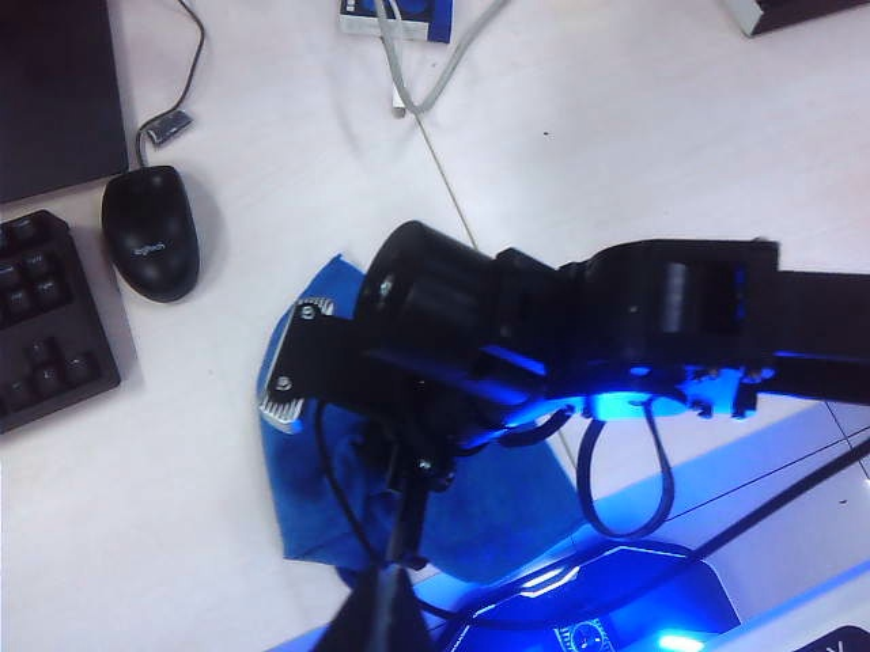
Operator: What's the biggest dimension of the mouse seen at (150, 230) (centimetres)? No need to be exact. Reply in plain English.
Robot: Probably 10 cm.
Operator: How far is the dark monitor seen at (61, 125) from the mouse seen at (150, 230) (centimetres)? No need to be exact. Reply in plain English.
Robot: Somewhere around 14 cm.
